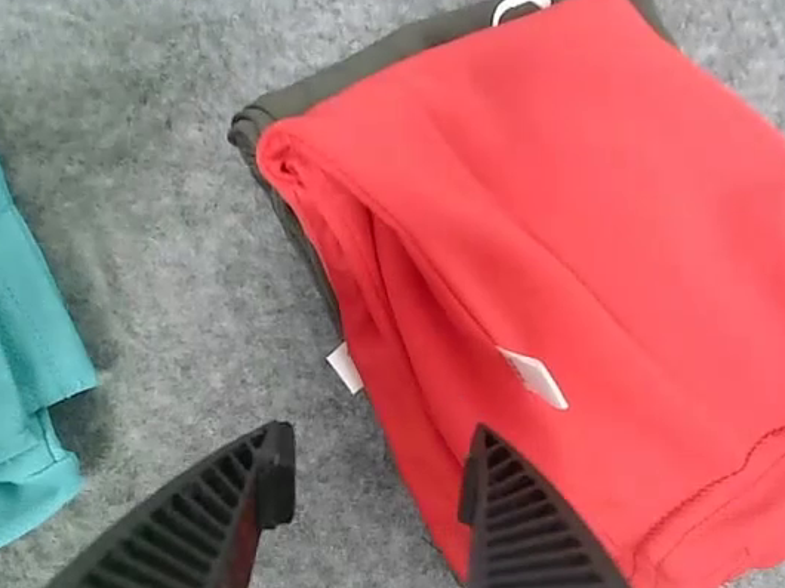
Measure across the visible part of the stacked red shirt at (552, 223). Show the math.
True size ≈ 19.1 cm
Opposite edges: (450, 12), (727, 583)
Size in the image = √((727 - 450)² + (583 - 12)²) = 635 px
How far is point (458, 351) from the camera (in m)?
0.163
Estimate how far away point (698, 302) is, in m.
0.181
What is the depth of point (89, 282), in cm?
21.2
